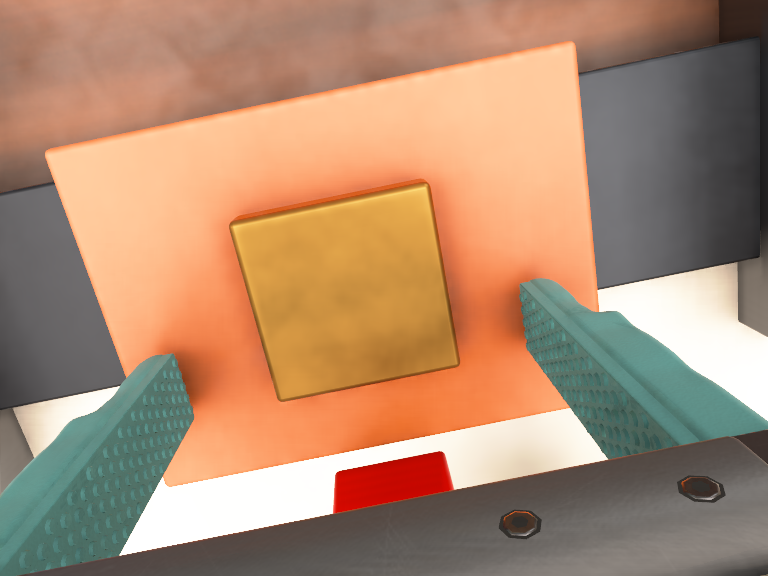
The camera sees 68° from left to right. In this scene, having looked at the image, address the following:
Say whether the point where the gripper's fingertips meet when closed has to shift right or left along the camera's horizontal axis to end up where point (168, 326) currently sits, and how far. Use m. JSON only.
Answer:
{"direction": "left", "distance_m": 0.060}

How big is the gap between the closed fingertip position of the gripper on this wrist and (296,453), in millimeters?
46

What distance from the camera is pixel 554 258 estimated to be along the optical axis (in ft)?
0.60

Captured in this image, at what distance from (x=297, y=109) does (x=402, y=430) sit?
11.2cm

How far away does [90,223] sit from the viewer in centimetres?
17.4

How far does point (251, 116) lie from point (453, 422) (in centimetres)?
12.1

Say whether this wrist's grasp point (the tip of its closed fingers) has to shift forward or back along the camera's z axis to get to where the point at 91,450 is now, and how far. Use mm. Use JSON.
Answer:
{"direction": "back", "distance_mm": 57}

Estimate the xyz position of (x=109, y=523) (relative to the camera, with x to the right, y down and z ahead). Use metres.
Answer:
(-0.061, 0.052, 0.126)

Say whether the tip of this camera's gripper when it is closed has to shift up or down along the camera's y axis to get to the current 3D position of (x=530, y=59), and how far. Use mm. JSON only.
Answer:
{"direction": "up", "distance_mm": 87}

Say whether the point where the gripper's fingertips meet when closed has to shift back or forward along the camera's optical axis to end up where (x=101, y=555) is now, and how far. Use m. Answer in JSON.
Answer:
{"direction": "back", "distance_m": 0.063}

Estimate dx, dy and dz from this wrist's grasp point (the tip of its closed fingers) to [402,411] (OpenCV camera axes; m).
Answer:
(0.016, 0.022, 0.014)

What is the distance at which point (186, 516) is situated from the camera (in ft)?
1.05

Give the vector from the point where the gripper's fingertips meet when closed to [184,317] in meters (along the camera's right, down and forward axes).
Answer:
(-0.055, -0.011, 0.000)

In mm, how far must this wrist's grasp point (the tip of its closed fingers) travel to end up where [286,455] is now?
48

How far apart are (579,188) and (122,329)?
6.00 inches

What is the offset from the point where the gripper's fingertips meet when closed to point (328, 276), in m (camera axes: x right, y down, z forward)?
(-0.007, -0.024, -0.014)

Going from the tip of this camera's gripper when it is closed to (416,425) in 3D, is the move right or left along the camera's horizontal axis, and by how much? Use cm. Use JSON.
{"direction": "right", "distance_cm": 2.1}

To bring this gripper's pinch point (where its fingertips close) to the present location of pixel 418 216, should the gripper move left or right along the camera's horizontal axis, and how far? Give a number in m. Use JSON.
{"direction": "right", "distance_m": 0.020}

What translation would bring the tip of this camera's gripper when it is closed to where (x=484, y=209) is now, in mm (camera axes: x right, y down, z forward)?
(41, -45, -6)

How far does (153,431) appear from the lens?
0.16 meters
